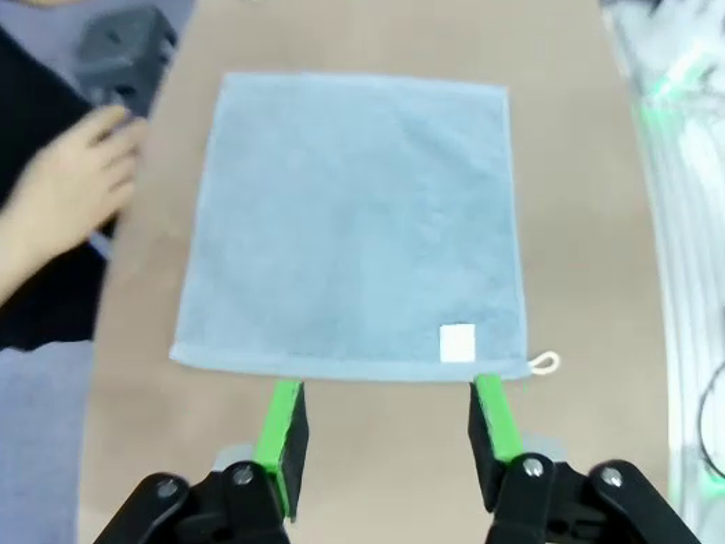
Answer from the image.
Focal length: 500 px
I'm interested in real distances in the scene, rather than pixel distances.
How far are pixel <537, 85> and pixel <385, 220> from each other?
26.8 cm.
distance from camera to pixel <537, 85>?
56.3 cm.
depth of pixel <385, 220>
50.6 cm.
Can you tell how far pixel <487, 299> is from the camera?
47.6 cm.
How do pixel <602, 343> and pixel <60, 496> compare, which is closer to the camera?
Pixel <602, 343>.
